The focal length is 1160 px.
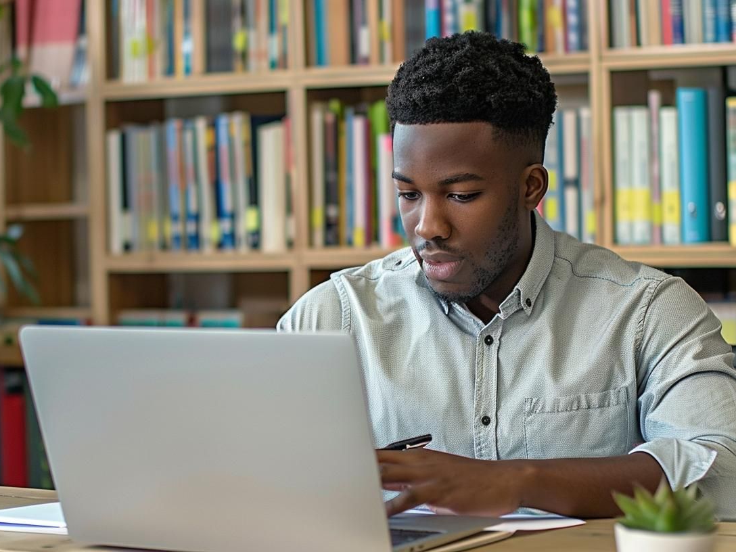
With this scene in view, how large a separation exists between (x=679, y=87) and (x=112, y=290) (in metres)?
1.46

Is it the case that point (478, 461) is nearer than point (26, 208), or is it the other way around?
point (478, 461)

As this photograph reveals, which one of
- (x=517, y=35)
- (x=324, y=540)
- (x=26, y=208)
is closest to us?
(x=324, y=540)

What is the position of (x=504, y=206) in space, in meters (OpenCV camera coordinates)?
(0.17, -0.09, 1.46)

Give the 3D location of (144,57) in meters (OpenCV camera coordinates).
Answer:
(-0.55, -0.54, 2.86)

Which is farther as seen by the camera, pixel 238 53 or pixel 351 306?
pixel 238 53

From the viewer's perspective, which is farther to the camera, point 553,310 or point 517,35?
point 517,35

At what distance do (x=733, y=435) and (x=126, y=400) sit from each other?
2.23ft

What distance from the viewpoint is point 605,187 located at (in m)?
2.49

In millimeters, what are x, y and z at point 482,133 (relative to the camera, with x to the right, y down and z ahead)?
(142, -176, 1434)

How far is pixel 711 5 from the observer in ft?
8.02

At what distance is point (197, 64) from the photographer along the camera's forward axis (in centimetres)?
281

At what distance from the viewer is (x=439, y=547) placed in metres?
1.05

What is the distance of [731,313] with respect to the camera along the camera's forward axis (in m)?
2.46

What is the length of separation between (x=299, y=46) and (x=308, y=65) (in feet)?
0.19

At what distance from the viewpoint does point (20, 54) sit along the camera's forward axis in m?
3.10

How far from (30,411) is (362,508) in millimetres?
2334

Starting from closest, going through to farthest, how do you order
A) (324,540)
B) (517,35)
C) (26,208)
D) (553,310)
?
(324,540), (553,310), (517,35), (26,208)

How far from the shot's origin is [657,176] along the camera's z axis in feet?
8.11

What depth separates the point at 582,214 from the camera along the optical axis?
2.54 meters

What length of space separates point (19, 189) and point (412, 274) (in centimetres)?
189

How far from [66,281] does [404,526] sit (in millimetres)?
2363

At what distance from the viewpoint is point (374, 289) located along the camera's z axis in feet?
5.20
